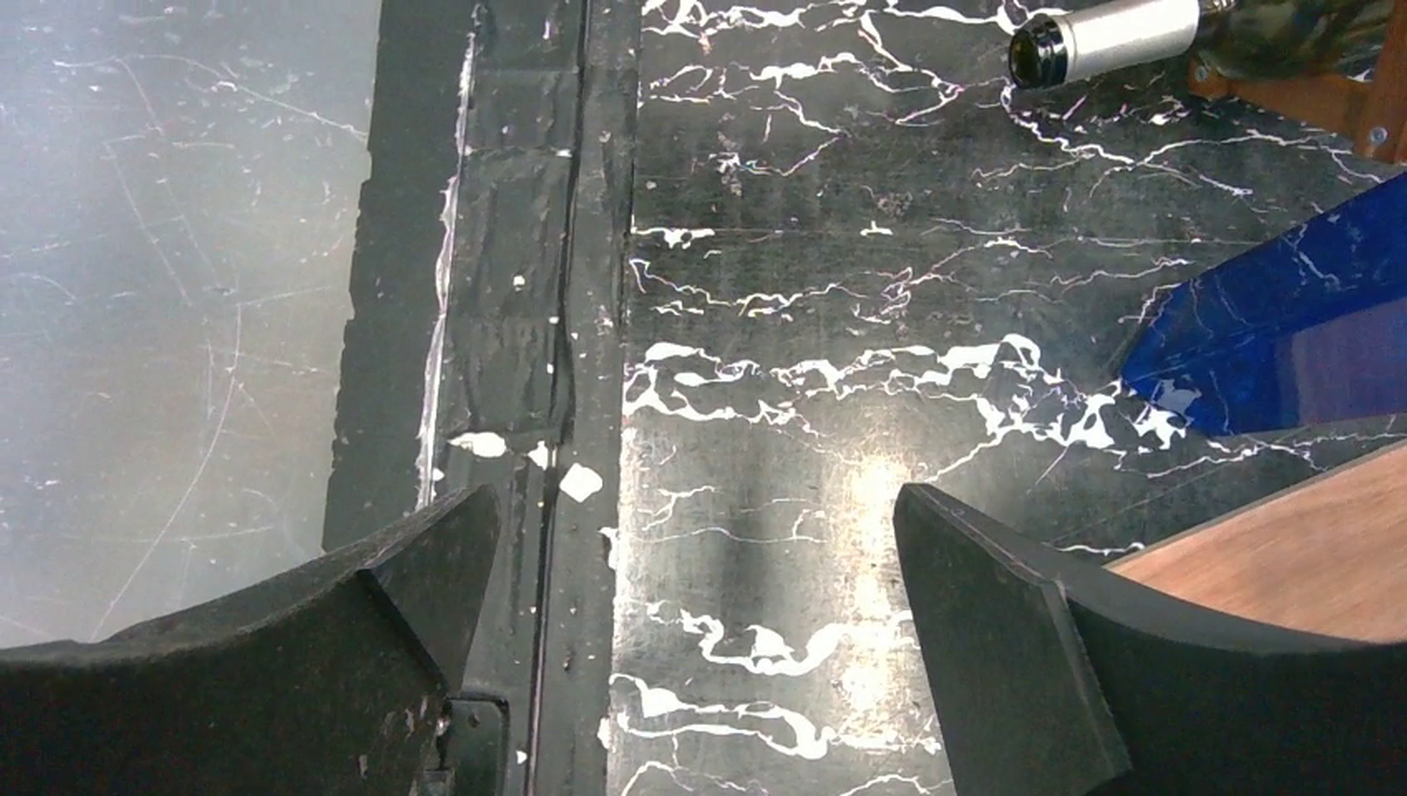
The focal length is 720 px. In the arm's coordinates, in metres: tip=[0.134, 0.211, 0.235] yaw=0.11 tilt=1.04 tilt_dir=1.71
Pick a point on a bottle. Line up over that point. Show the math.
Bottle: at (1263, 40)
Spot straight below the gripper: (716, 513)
Offset right in the image ≈ 0.230 m
Offset up in the image ≈ 0.189 m
Image right, in the arm's axes = (cos(yaw), sin(yaw)) = (cos(0.11), sin(0.11)) = (0.994, 0.110)
Image up, in the arm's axes = (-sin(yaw), cos(yaw)) = (-0.110, 0.994)
Move = offset right × image right + offset up × image up = 0.230 × (0.994, 0.110) + 0.189 × (-0.110, 0.994) = (0.208, 0.213) m
Target = tip + move = (0.134, 0.211) + (0.208, 0.213) = (0.342, 0.424) m
Length of the move = √(0.208² + 0.213²) = 0.298 m
Lined up already (within 0.02 m)? 0.298 ≥ 0.02, so no
